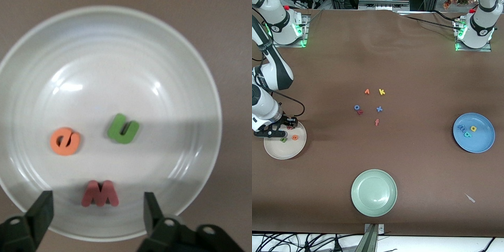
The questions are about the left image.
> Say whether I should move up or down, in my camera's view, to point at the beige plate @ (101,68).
Up
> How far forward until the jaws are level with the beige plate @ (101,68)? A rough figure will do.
30 mm
